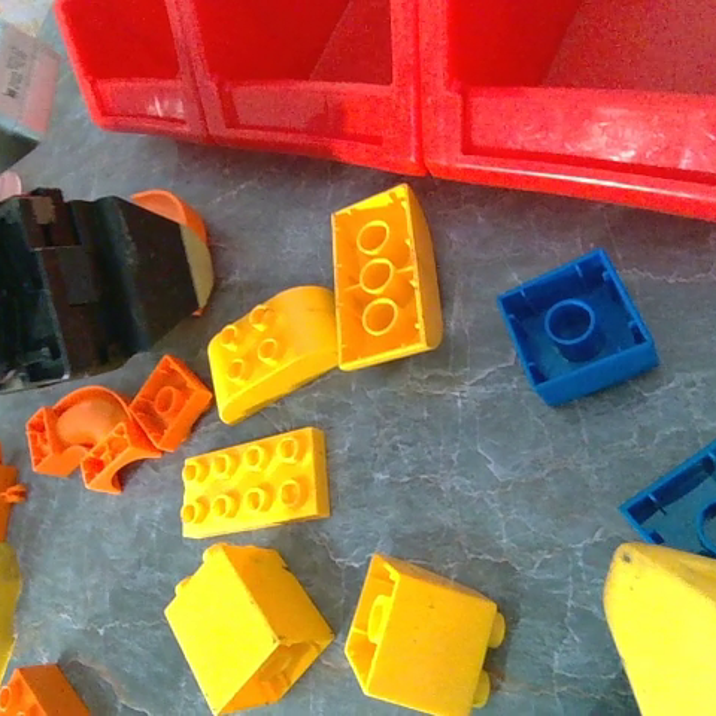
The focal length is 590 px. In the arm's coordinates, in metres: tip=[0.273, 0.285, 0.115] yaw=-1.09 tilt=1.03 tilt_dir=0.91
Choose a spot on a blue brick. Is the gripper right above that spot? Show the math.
Blue brick: at (575, 324)
Spot straight below the gripper: (509, 593)
Offset right in the image ≈ 0.035 m
Offset up in the image ≈ 0.071 m
Image right, in the arm's axes = (cos(yaw), sin(yaw)) = (cos(-1.09), sin(-1.09)) = (0.462, -0.887)
Image up, in the arm's axes = (-sin(yaw), cos(yaw)) = (0.887, 0.462)
Move = offset right × image right + offset up × image up = 0.035 × (0.462, -0.887) + 0.071 × (0.887, 0.462) = (0.079, 0.002) m
New position = tip + move = (0.273, 0.285) + (0.079, 0.002) = (0.352, 0.287) m
Distance to move = √(0.079² + 0.002²) = 0.079 m
Lined up (within 0.02 m)? 0.079 ≥ 0.02, so no
